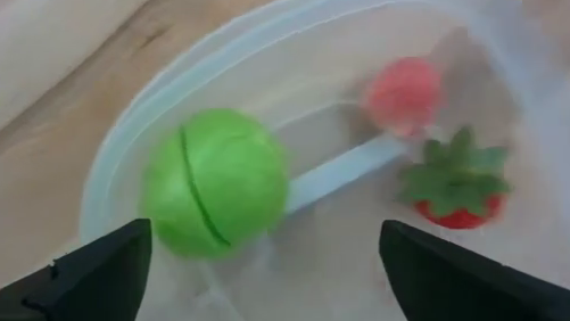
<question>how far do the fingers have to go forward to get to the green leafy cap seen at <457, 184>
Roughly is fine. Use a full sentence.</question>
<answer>The along-axis distance from the fingertips to the green leafy cap seen at <457, 184> works out to 3 centimeters.</answer>
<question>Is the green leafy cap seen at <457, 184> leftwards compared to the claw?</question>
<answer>nope</answer>
